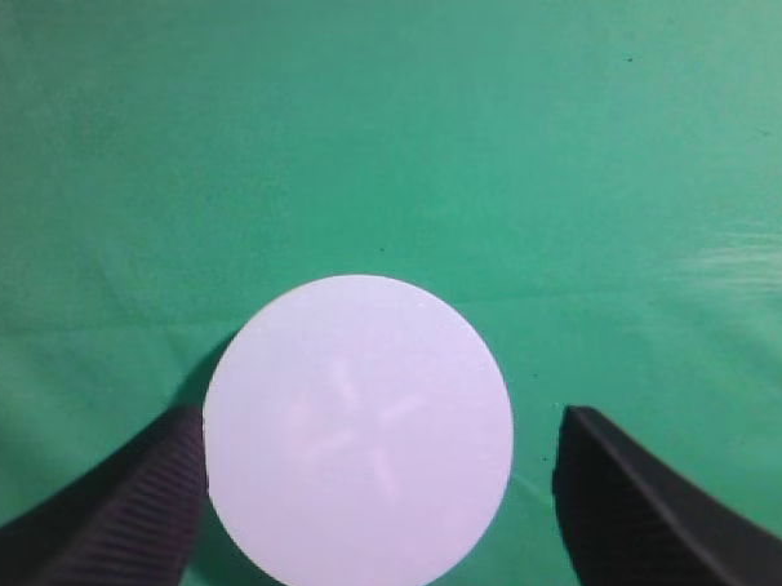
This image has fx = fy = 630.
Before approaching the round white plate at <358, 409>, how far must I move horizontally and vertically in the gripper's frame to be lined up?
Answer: left 0.9 centimeters, then down 5.7 centimeters
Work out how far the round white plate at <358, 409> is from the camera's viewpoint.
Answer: 24.2 centimeters
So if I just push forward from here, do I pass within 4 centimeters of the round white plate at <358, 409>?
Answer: no
